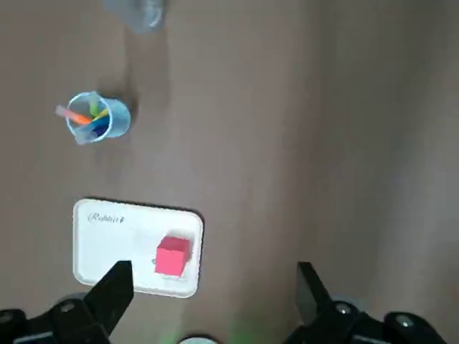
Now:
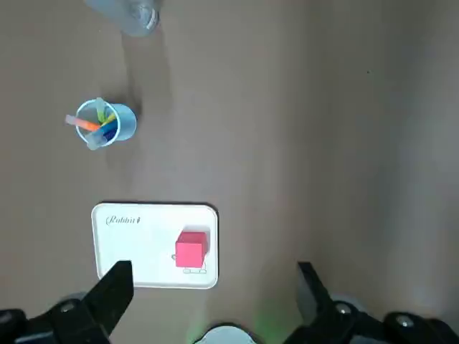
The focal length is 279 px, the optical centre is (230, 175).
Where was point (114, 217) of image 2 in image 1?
[97, 214]
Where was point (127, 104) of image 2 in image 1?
[122, 100]
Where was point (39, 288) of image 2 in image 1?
[9, 281]
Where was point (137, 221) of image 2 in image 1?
[120, 220]
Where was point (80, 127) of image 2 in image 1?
[70, 120]
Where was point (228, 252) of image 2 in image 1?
[210, 262]
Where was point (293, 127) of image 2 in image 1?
[289, 143]
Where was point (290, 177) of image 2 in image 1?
[280, 192]
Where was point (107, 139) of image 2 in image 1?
[97, 134]
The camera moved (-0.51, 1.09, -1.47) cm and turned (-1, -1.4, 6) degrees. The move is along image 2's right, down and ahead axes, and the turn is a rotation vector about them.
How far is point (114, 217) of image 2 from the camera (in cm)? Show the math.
In image 1: (97, 214)
Lens distortion: small
Without the rotation = (97, 214) rotated by (1, 1.4, -6) degrees = (110, 222)
Parallax in y = 222 - 217 = 5 px, too small to triangulate
Depth ≈ 67.7 cm
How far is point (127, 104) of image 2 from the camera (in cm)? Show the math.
In image 1: (122, 100)
Lens distortion: small
Without the rotation = (122, 100) rotated by (1, 1.4, -6) degrees = (122, 107)
Parallax in x = 122 - 127 = -5 px, too small to triangulate
Depth ≈ 62.1 cm
